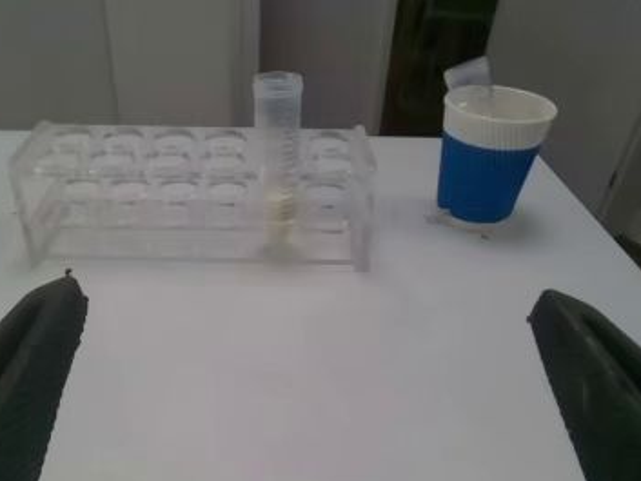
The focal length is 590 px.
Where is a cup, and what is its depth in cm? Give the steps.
Position in the image: (500, 117)
Opposite edges: (491, 226), (502, 87)
Size in the image = sqrt((502 - 491)^2 + (226 - 87)^2) = 139 px
True size: about 10.3 cm
Distance from the camera = focal length * true size / size in the image = 590 * 10.3 / 139 = 43.7 cm
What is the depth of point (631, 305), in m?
0.387
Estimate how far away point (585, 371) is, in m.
0.103
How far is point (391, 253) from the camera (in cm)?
43.4
